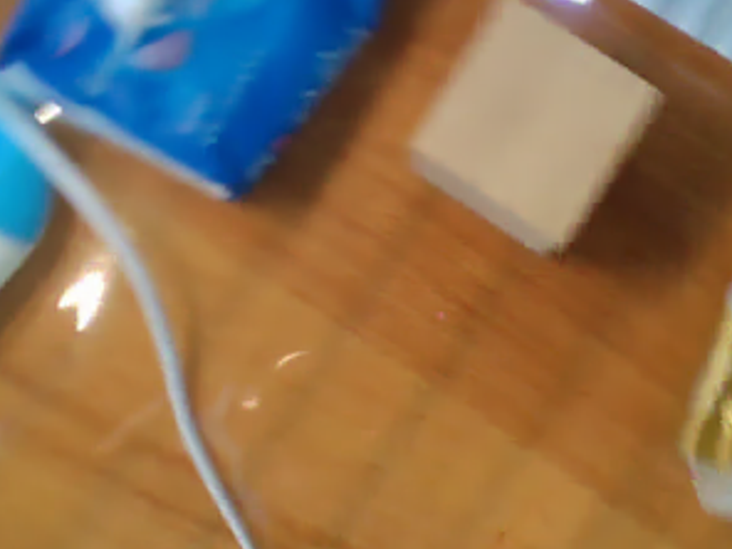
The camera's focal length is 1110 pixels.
1. Can you tell how far the surface at [114, 248] is from the camera?
Looks like 41.1cm.
2. Can you tell how far the surface at [273, 545] is from the camera?
Looks like 40.9cm.
3. Can you tell how far the surface at [599, 537] is from the camera?
Looks like 40.7cm.
4. Can you tell how far the surface at [243, 330] is from the camera?
Looks like 41.3cm.
5. Can you tell how far the surface at [570, 391] is from the camera?
Looks like 41.0cm.
